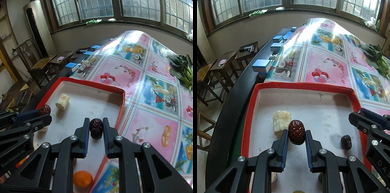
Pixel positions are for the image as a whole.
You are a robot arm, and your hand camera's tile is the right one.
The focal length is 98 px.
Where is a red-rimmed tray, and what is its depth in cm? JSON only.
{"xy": [305, 86], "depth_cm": 18.2}
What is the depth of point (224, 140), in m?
0.150
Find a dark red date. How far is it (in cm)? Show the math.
Position in the image: (296, 132)
Opposite edges: (296, 119), (296, 145)
Size in the image = 145 - 119 = 26 px
True size ~ 3.2 cm
Depth = focal length * true size / size in the image = 98 * 3.2 / 26 = 12.1 cm
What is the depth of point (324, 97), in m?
0.200
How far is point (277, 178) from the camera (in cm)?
12.3
